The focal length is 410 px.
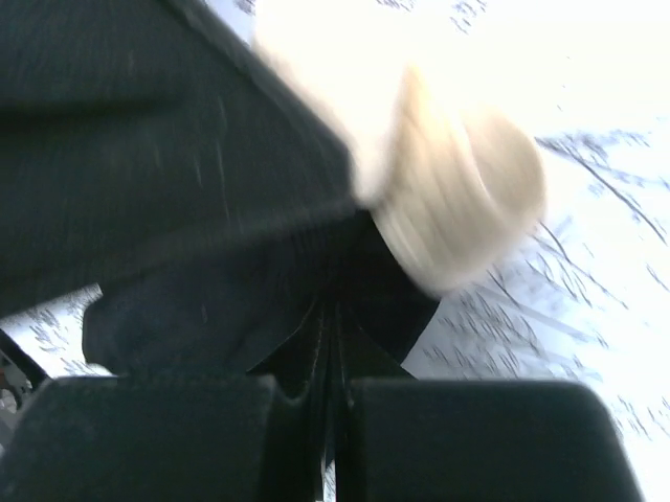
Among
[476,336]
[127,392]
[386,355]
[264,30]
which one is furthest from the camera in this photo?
[476,336]

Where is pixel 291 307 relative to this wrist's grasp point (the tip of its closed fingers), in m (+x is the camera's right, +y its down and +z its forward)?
(-0.015, 0.000, 0.004)

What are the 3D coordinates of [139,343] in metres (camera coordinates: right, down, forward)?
(-0.090, 0.040, 0.187)

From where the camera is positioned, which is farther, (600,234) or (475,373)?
(475,373)

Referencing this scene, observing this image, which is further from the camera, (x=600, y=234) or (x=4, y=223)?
(x=600, y=234)

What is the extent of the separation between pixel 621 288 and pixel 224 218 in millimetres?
106

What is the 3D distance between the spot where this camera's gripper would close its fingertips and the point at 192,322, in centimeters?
6.5

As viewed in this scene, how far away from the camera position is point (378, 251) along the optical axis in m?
0.130

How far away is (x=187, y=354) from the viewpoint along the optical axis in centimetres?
17.8

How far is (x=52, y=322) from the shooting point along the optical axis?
26.0cm

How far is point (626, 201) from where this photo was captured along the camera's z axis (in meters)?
0.105

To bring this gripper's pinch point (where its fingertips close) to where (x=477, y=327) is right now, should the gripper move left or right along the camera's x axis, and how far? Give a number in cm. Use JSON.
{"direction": "right", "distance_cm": 4.7}

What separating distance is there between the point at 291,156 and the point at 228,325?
116 mm

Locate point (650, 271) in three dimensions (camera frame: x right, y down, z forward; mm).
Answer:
(82, 4, 106)

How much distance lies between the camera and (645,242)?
0.105m

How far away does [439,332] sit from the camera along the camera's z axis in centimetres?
13.7

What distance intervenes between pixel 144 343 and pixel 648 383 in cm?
18.8

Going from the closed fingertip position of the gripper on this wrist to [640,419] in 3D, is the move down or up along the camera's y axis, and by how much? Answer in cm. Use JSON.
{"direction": "down", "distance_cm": 2.7}

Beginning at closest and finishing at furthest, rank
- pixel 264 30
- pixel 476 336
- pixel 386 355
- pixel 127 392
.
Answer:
pixel 127 392 → pixel 264 30 → pixel 386 355 → pixel 476 336

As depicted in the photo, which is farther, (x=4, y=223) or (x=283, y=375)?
(x=283, y=375)

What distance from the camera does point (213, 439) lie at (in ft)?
0.104

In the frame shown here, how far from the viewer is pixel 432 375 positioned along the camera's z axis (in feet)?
0.465

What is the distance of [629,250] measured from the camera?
4.21 inches

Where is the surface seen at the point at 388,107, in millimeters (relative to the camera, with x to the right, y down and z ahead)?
(10, -28, 78)

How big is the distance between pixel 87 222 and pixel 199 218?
1.5 centimetres

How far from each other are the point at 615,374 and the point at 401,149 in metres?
0.092

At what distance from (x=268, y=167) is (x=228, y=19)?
11.4 centimetres
